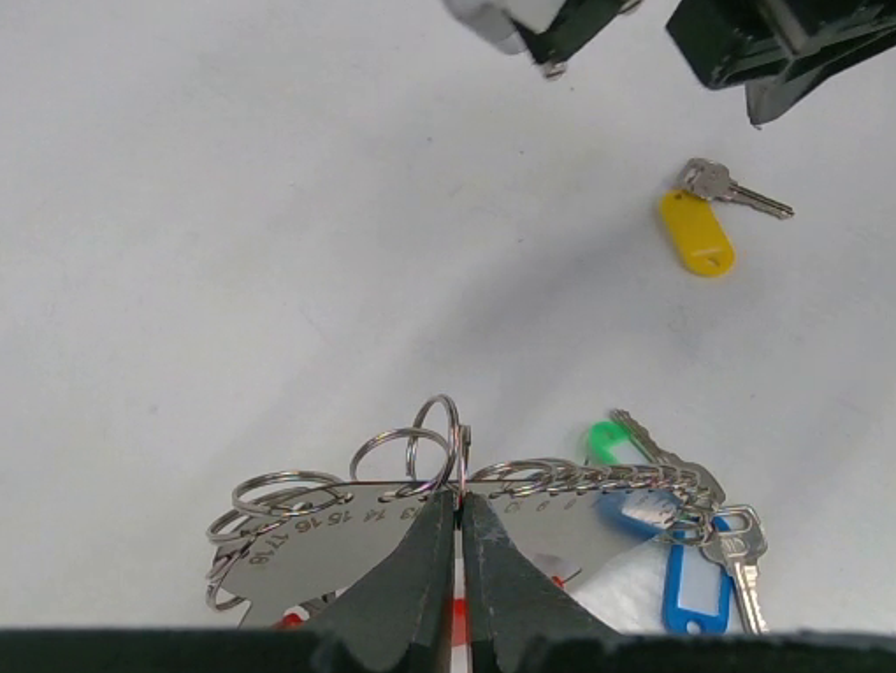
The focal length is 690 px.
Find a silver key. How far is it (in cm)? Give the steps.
Location: (705, 180)
Endpoints: (683, 171), (791, 207)
Size in the image = √((791 - 683)² + (207 - 171)²) = 114 px
Actual size ≈ 5.0 cm
Depth = focal length × actual size / size in the image = 690 × 5.0 / 114 = 30.3 cm
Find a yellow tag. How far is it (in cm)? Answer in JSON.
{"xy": [701, 243], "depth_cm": 29.5}
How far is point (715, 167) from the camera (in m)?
0.313
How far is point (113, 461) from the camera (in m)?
0.283
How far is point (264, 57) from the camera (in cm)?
37.9
